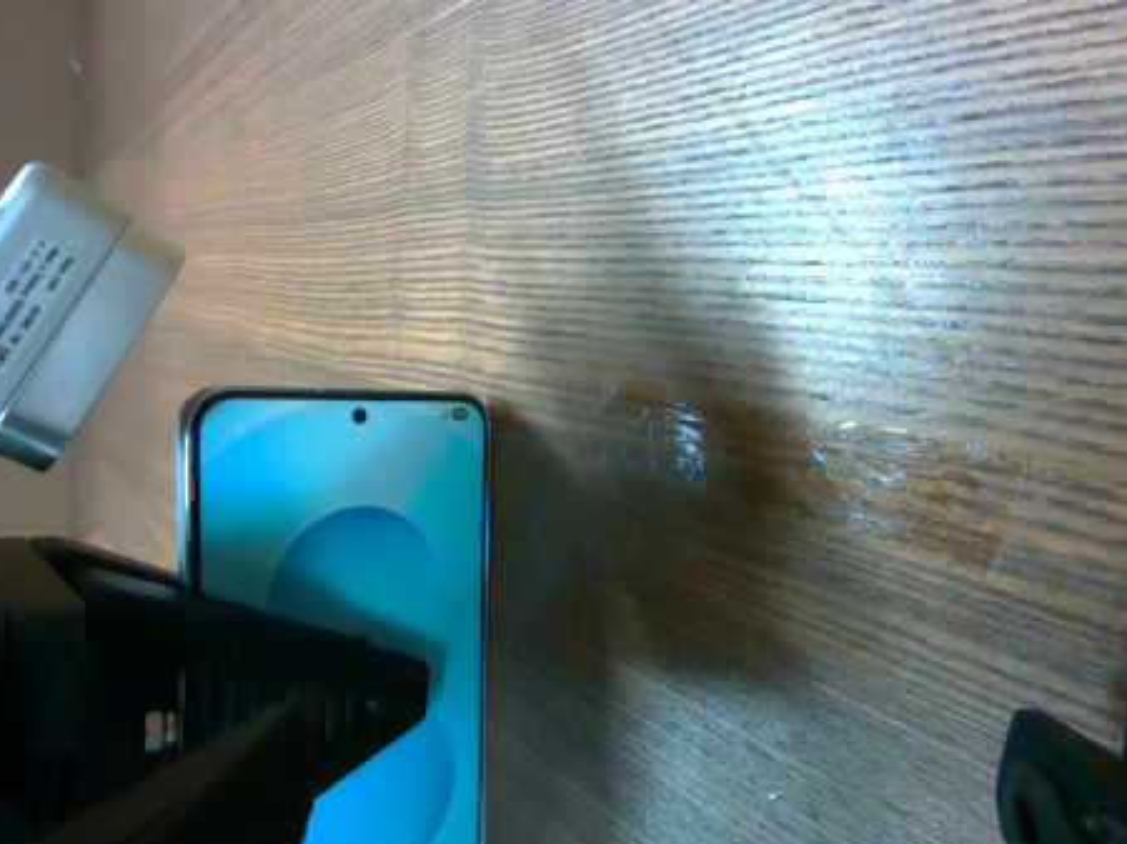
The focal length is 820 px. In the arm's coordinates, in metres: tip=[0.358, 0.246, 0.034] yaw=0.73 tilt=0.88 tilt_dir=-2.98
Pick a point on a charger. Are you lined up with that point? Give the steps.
Charger: pixel (18, 289)
Where the gripper would land if it went straight down: (871, 670)
Error right in the image: about -0.074 m
Error up in the image: about 0.057 m
Image right, in the arm's axes = (cos(yaw), sin(yaw)) = (cos(0.73), sin(0.73)) = (0.745, 0.667)
Image up, in the arm's axes = (-sin(yaw), cos(yaw)) = (-0.667, 0.745)
Move = error right * image right + error up * image up = -0.074 * (0.745, 0.667) + 0.057 * (-0.667, 0.745) = (-0.093, -0.007) m
Goal = tip + move = (0.358, 0.246) + (-0.093, -0.007) = (0.265, 0.239) m
Distance to move = sqrt((-0.093)^2 + (-0.007)^2) = 0.093 m
Lined up (within 0.02 m)? 0.093 >= 0.02, so no
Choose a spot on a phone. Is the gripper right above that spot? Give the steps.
Phone: pixel (334, 487)
Where the gripper would land if it went straight down: (871, 670)
Error right in the image: about -0.102 m
Error up in the image: about 0.027 m
Image right, in the arm's axes = (cos(yaw), sin(yaw)) = (cos(0.73), sin(0.73)) = (0.745, 0.667)
Image up, in the arm's axes = (-sin(yaw), cos(yaw)) = (-0.667, 0.745)
Move = error right * image right + error up * image up = -0.102 * (0.745, 0.667) + 0.027 * (-0.667, 0.745) = (-0.094, -0.048) m
Goal = tip + move = (0.358, 0.246) + (-0.094, -0.048) = (0.264, 0.198) m
Distance to move = sqrt((-0.094)^2 + (-0.048)^2) = 0.106 m
Lined up (within 0.02 m)? 0.106 >= 0.02, so no
